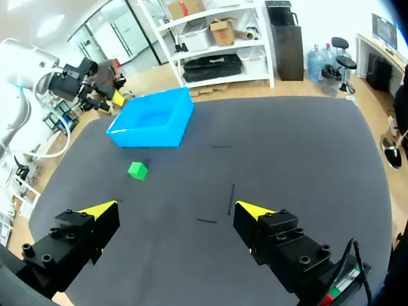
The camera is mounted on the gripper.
From where this photo was taken, how far away is the box at <153, 133> (millimeters)? Approximately 358 mm
In this picture, how far from the camera is the spot at <155, 73> (millimeters)? Approximately 2943 mm
Distance of the spot at <99, 187> relative to the box at <153, 133> (millimeters)? Approximately 231 mm
What distance separates the spot at <287, 198> from the camera (millimeters)? Approximately 240 mm
Is the spot at <173, 218> or is the spot at <237, 252> the farther one from the camera? The spot at <173, 218>
